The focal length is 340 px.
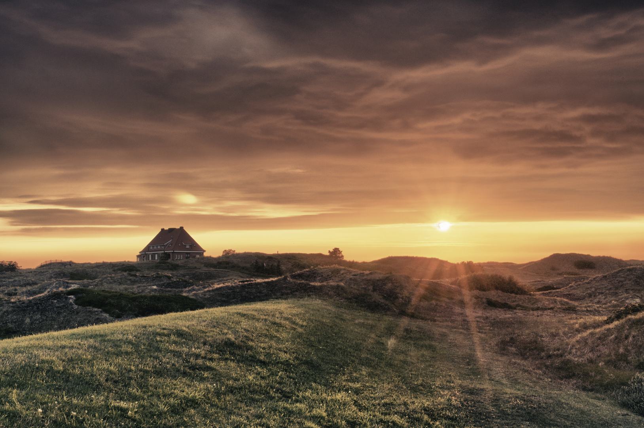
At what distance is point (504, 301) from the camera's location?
52.2 meters

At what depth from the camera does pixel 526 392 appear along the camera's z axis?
60.8 feet

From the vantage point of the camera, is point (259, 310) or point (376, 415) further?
point (259, 310)

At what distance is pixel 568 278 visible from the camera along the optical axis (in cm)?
7819

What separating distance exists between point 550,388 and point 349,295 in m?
26.7

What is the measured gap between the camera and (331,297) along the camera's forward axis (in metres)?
44.2

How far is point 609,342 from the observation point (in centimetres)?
2392

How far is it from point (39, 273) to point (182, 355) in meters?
79.8

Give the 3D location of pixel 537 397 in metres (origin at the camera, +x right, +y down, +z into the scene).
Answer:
(11.22, 9.53, 17.89)

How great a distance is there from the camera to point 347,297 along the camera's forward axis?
1758 inches

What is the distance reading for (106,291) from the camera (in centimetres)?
3662

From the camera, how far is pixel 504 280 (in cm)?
6016

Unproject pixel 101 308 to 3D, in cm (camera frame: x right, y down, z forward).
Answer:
(-1988, 855, 3102)

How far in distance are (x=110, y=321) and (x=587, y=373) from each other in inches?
1381

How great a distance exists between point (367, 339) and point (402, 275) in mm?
30225

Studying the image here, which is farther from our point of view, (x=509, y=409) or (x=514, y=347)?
(x=514, y=347)

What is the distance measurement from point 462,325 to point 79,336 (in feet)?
117

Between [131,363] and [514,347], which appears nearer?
[131,363]

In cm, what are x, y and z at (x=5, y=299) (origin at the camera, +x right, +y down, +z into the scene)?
(-2987, 800, 3241)

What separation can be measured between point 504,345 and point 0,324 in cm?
4130

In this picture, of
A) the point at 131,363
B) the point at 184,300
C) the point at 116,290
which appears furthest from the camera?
the point at 116,290

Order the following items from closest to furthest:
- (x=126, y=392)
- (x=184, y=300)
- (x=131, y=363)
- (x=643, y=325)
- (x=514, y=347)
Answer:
(x=126, y=392) < (x=131, y=363) < (x=643, y=325) < (x=514, y=347) < (x=184, y=300)

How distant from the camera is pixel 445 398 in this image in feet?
54.0
